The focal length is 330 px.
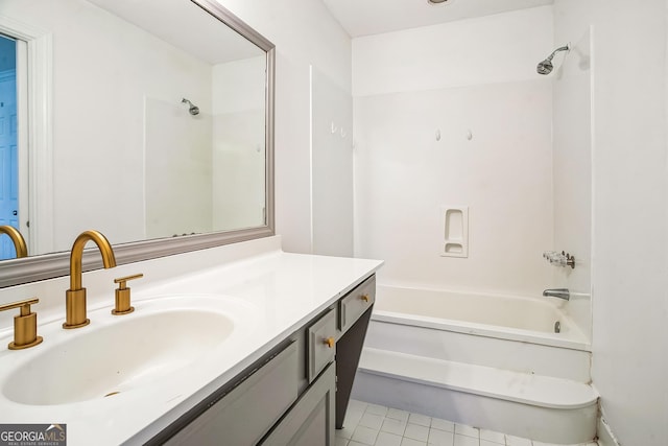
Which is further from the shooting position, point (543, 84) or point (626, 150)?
point (543, 84)

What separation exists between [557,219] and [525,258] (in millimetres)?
332

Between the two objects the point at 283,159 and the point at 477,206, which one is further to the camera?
the point at 477,206

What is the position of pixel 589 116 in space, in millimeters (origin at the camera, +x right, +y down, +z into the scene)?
(1206, -503, 1554)

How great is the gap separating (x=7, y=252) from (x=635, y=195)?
71.6 inches

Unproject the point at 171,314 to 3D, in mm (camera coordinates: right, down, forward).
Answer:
(-399, 226, 807)

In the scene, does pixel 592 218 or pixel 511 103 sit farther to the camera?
pixel 511 103

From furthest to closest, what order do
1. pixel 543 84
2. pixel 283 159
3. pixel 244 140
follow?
1. pixel 543 84
2. pixel 283 159
3. pixel 244 140

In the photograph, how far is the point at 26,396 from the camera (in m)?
0.54

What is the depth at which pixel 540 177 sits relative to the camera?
2.23 metres

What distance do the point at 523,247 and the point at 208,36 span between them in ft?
7.37

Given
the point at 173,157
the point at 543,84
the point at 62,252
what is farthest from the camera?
the point at 543,84

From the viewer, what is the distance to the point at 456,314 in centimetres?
238

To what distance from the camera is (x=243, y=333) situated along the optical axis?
640 mm

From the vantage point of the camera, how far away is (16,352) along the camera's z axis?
1.87 feet

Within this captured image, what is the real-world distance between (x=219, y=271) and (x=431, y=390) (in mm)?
1180

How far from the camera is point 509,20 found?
225 cm

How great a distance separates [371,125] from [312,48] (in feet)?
2.72

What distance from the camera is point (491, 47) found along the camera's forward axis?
231cm

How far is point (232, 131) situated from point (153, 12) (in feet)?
1.52

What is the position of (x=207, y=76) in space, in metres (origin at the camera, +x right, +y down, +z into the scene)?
(-0.48, -0.56, 1.25)

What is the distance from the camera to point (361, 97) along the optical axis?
267 centimetres

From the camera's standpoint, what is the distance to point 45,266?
2.41 feet
